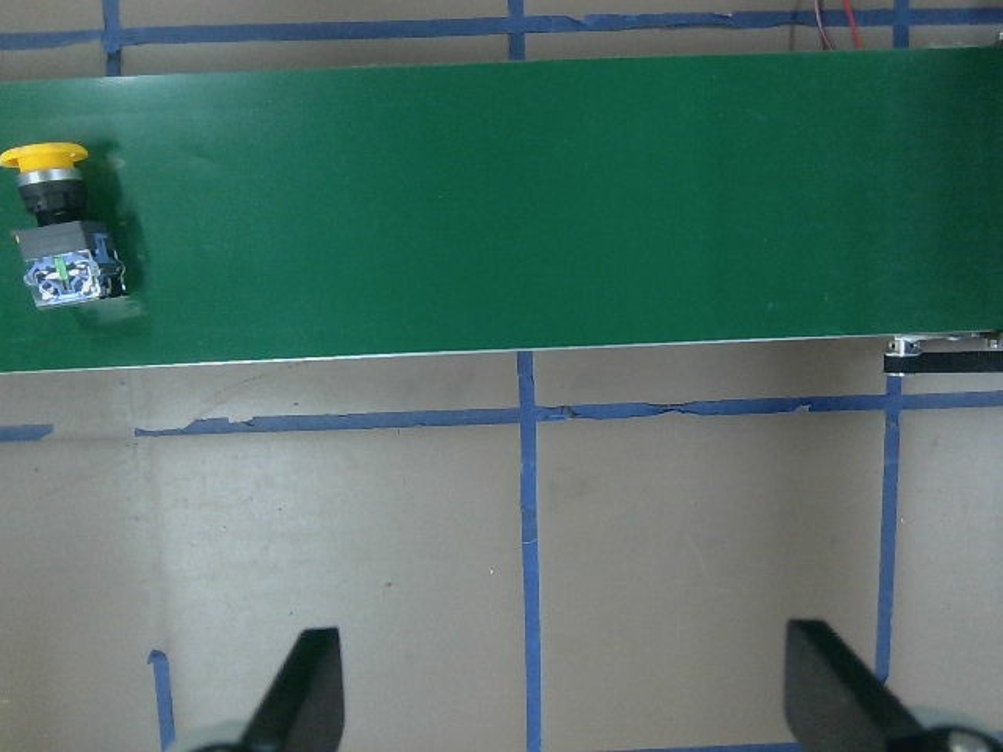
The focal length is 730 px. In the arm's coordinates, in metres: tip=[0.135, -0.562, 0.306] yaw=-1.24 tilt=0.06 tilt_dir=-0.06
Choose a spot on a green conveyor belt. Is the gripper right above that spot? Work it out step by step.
Green conveyor belt: at (764, 196)
Going straight down, the gripper lands at: (514, 439)
Gap right in the image ≈ 0.134 m
Gap up in the image ≈ 0.138 m
Image right, in the arm's axes = (cos(yaw), sin(yaw)) = (cos(-1.24), sin(-1.24)) = (0.325, -0.946)
Image up, in the arm's axes = (-sin(yaw), cos(yaw)) = (0.946, 0.325)
Move = gap right × image right + gap up × image up = 0.134 × (0.325, -0.946) + 0.138 × (0.946, 0.325) = (0.174, -0.082) m
Goal = tip + move = (0.135, -0.562) + (0.174, -0.082) = (0.309, -0.644) m
Length of the move = √(0.174² + (-0.082)²) = 0.192 m
Lined up (within 0.02 m)? 0.192 ≥ 0.02, so no
